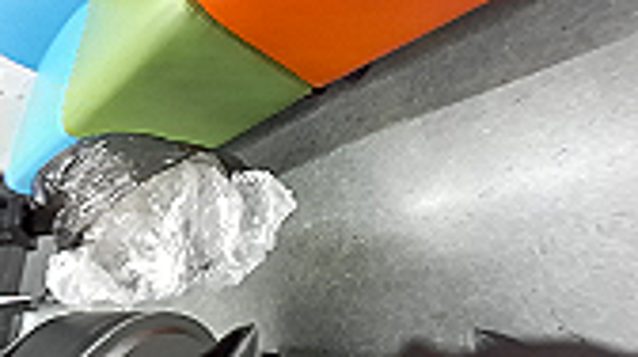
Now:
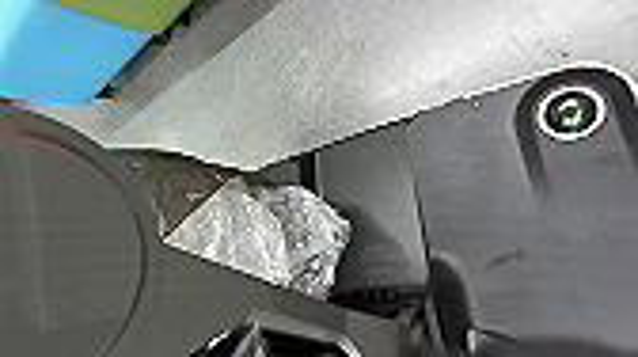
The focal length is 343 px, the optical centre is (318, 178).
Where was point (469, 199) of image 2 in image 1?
out of view
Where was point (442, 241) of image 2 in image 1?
out of view
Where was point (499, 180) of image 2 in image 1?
out of view
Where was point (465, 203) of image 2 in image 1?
out of view
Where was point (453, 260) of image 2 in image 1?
out of view
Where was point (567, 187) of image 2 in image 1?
out of view
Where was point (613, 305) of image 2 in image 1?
out of view
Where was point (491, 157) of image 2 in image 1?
out of view
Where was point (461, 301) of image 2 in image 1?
out of view
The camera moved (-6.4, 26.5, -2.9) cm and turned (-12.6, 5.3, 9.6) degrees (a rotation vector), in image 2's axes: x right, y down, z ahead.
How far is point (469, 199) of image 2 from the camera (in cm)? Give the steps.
In image 1: out of view, so can't triangulate
Depth by eye ≈ 39.7 cm
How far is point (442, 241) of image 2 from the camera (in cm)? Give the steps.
In image 1: out of view, so can't triangulate
Depth by eye ≈ 40.9 cm
